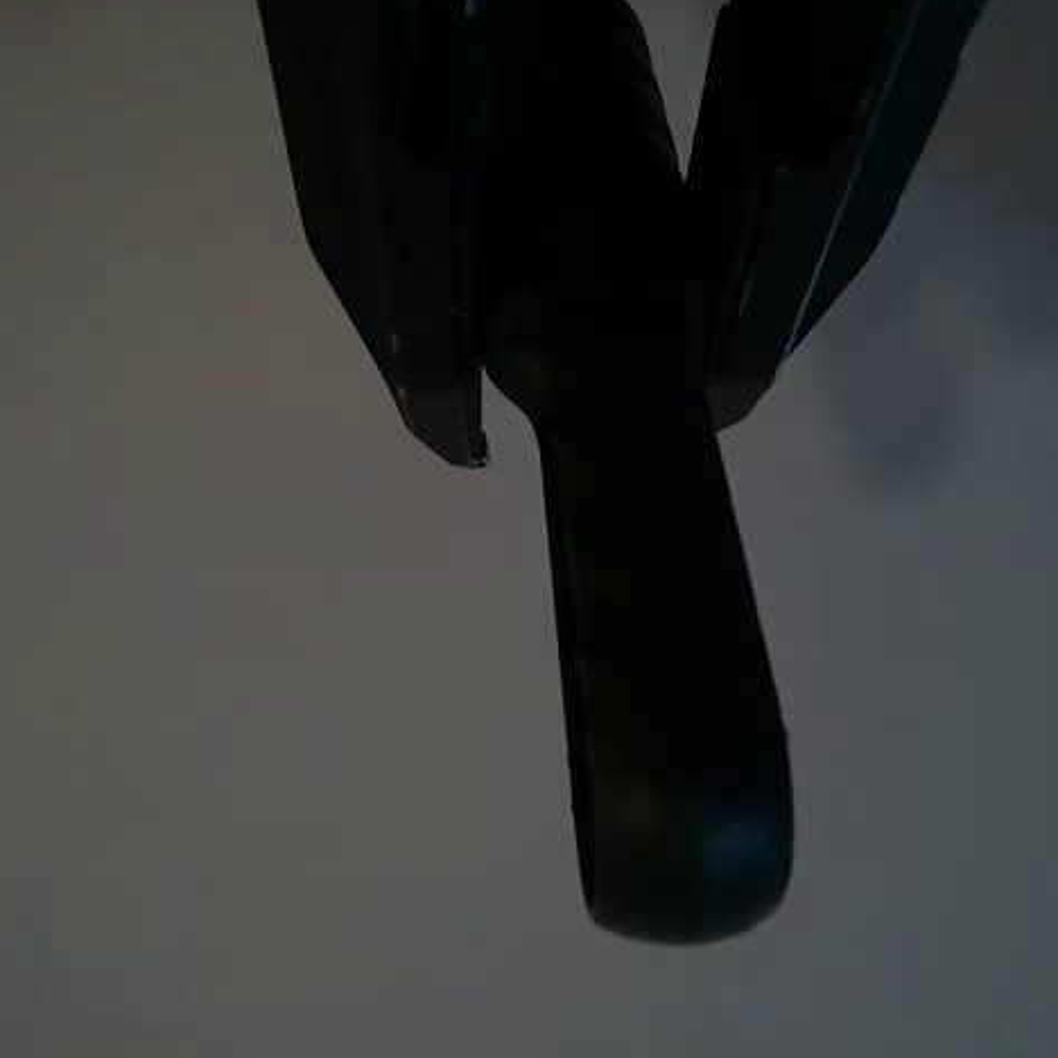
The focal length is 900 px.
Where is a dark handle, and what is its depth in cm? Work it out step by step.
Location: (674, 720)
Endpoints: (637, 424), (699, 938)
Span in the image = √((699 - 637)² + (938 - 424)²) = 518 px
Physical span ≈ 3.5 cm
Distance = focal length · physical span / span in the image = 900 · 3.5 / 518 = 6.1 cm
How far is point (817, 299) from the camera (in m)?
0.073
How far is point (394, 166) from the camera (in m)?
0.062
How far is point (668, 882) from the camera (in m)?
0.056
